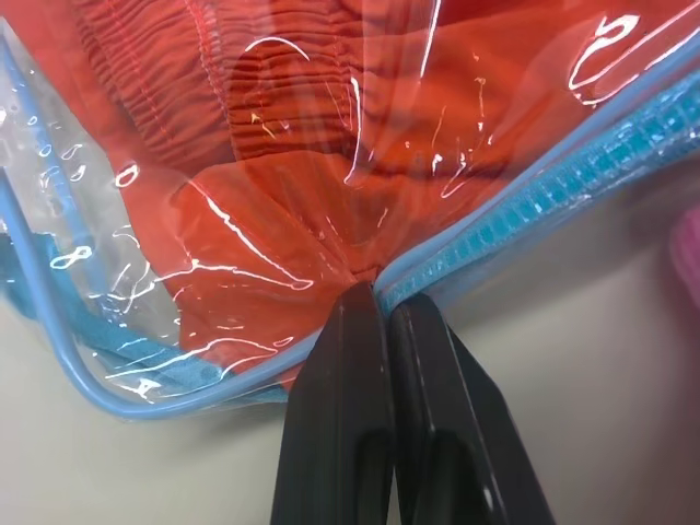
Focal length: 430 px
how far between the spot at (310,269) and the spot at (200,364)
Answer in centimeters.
3.6
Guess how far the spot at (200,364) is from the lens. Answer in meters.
0.105
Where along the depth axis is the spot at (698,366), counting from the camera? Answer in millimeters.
84
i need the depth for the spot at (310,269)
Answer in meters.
0.103
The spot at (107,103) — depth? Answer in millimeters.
127
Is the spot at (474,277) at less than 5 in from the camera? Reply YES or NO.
YES
